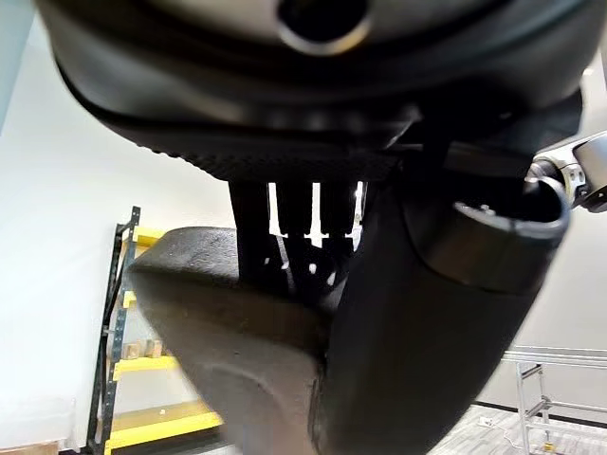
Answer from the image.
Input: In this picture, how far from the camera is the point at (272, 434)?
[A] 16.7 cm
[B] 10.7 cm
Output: B
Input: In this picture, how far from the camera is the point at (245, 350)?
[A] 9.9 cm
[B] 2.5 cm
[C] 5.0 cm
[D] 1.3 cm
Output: A
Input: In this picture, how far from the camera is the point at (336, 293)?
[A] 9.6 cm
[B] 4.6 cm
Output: A
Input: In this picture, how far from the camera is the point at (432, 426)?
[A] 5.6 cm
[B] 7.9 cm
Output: B
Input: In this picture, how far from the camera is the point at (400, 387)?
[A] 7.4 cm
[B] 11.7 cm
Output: A
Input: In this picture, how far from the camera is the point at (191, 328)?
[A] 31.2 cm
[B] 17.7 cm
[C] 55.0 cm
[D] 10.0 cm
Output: D
